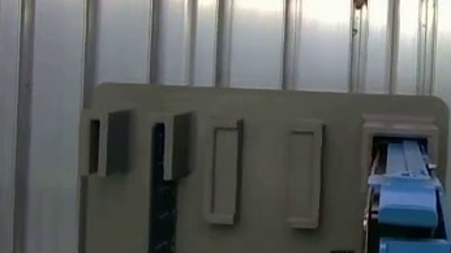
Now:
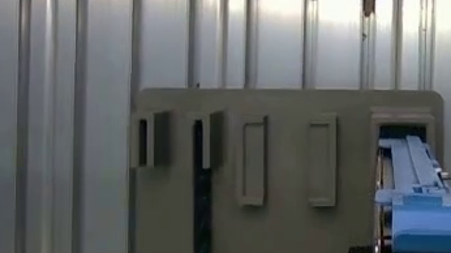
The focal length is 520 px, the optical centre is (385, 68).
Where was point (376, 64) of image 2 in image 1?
[368, 65]
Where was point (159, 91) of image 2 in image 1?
[116, 87]
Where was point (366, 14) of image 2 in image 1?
[358, 7]
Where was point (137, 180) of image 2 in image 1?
[88, 191]
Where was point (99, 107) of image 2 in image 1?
[48, 109]
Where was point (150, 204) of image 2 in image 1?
[103, 222]
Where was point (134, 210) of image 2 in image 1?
[87, 229]
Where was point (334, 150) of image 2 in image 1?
[317, 163]
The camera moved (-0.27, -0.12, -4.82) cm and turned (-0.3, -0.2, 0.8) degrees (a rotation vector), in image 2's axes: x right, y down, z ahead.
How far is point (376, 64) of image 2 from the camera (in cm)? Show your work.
Match in image 1: (368, 65)
Lens distortion: small
Corrected for the turn = (368, 65) rotated by (0.3, 0.2, -0.8) degrees = (370, 63)
Shift in x = 370 - 376 = -6 px, too small to triangulate
Depth ≈ 35.4 cm
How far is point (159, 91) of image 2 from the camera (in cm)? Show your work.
Match in image 1: (116, 87)
Lens distortion: small
Corrected for the turn = (116, 87) rotated by (0.3, 0.2, -0.8) degrees = (119, 88)
Shift in x = 119 - 159 = -40 px
Pixels from centre = 119 - 385 = -266 px
Depth = (focal length · move right - pixels from centre · move ahead) / shift = (520 · (-0.27) - (-266) · (-4.82)) / (-40) = (-140.4 - 1282.12) / (-40) = -1422.52 / (-40) = 35.6 cm
